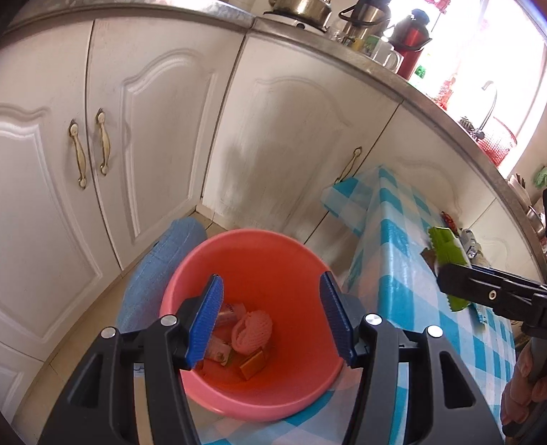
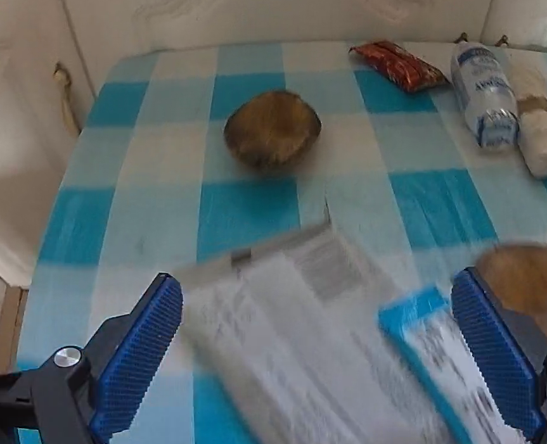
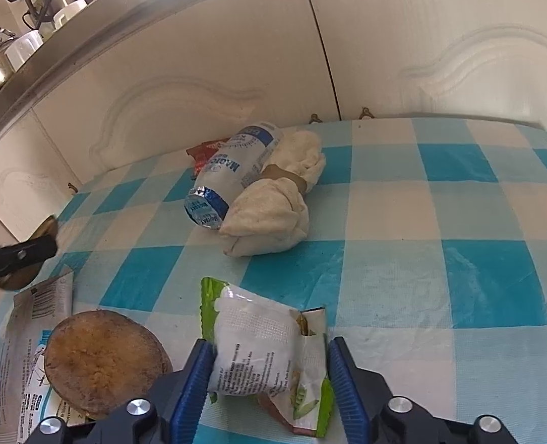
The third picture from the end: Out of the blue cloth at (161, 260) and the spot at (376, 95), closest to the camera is the blue cloth at (161, 260).
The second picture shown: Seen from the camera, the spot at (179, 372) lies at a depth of 17 cm.
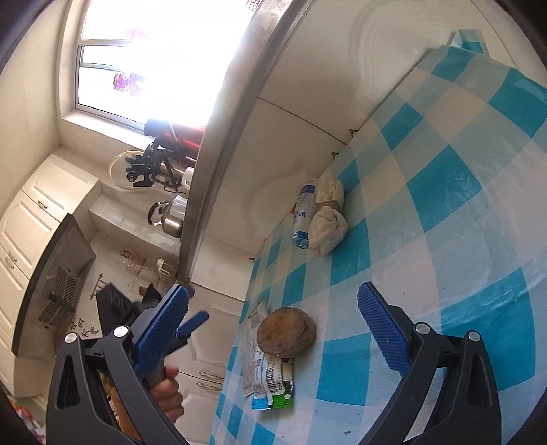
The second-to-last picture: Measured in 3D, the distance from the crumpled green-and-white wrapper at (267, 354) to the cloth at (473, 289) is 10 cm.
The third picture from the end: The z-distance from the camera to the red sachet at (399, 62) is 27 cm.
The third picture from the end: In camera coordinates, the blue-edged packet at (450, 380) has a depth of 14 cm.
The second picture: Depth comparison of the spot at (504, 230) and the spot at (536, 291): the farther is the spot at (504, 230).
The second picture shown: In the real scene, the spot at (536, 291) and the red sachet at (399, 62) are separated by 20 cm, point to point.
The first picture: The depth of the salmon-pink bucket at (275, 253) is 31 cm.
